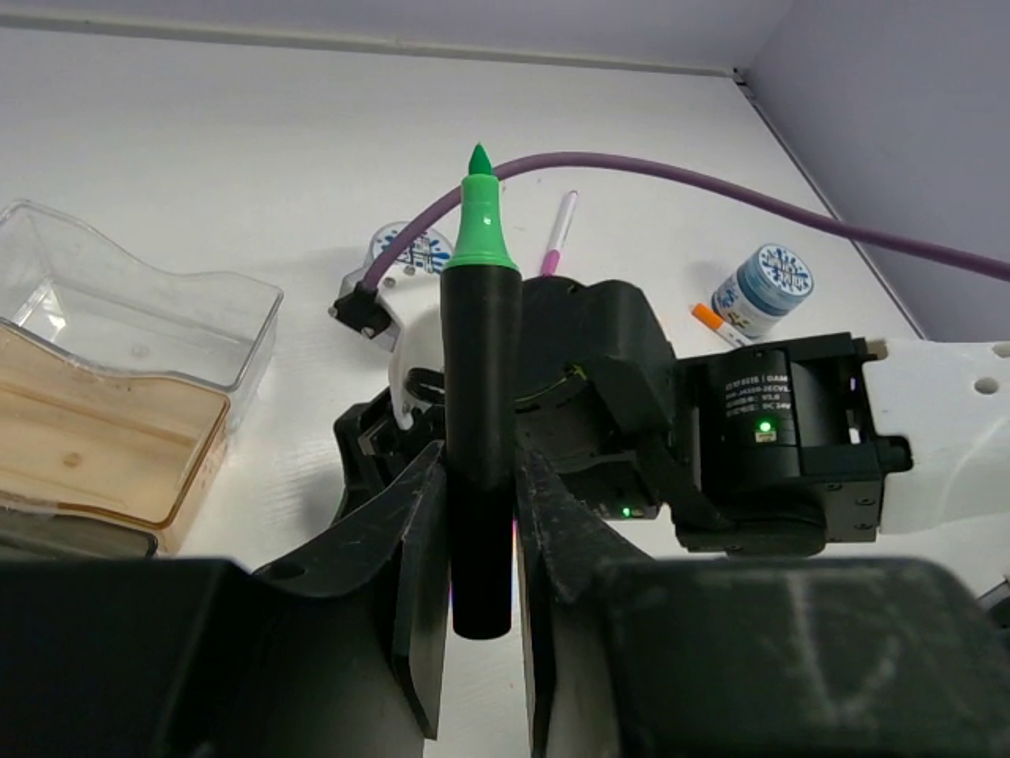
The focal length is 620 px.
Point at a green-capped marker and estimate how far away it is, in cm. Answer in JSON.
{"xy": [482, 280], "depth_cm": 11.7}
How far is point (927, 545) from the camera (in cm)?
55.6
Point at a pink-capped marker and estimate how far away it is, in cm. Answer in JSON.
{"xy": [565, 212], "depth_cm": 59.7}
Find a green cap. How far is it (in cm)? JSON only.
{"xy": [482, 240], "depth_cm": 12.1}
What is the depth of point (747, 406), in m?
0.240
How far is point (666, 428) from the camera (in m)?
0.223
